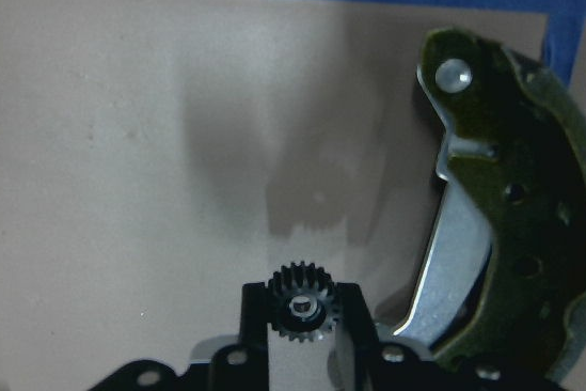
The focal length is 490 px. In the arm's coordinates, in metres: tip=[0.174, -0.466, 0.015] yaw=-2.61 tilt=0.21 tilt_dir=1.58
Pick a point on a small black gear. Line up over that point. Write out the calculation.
Small black gear: pixel (303, 299)
Going straight down, the gripper lands at: (302, 276)
Error right in the picture: about 0.001 m
Error up in the picture: about 0.015 m, ignoring height (the point only appears below the landing spot because of the viewpoint)
Picture right, in the arm's axes = (cos(yaw), sin(yaw)) = (cos(-2.61), sin(-2.61)) = (-0.862, -0.507)
Picture up, in the arm's axes = (-sin(yaw), cos(yaw)) = (0.507, -0.862)
Move = error right * picture right + error up * picture up = 0.001 * (-0.862, -0.507) + 0.015 * (0.507, -0.862) = (0.007, -0.013) m
Goal = tip + move = (0.174, -0.466) + (0.007, -0.013) = (0.181, -0.479) m
Length of the move = sqrt(0.007^2 + (-0.013)^2) = 0.015 m
Lined up before moving (within 0.02 m)? 0.015 < 0.02, so yes
